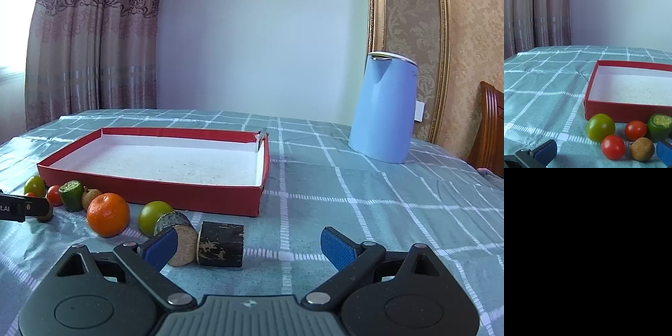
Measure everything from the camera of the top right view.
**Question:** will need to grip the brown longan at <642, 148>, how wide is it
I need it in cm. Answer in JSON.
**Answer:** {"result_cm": 2.7}

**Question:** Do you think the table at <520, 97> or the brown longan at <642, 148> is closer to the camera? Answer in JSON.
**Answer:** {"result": "brown longan"}

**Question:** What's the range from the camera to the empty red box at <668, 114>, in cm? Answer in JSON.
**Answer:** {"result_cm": 19.9}

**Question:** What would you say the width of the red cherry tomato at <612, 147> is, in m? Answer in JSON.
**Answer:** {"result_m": 0.027}

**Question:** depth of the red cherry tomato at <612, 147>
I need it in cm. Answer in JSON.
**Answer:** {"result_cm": 15.3}

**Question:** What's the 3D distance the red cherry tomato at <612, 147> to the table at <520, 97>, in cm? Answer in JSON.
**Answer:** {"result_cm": 21.6}

